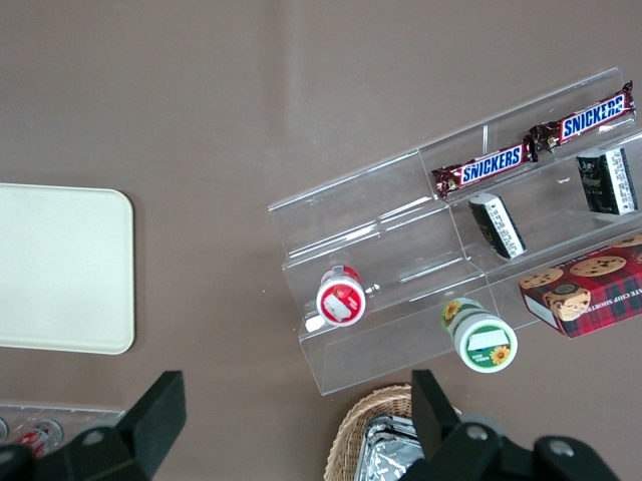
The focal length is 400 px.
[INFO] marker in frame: No.
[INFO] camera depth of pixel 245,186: 579 millimeters.
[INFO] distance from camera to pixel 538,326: 582 millimeters.
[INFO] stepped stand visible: Yes.
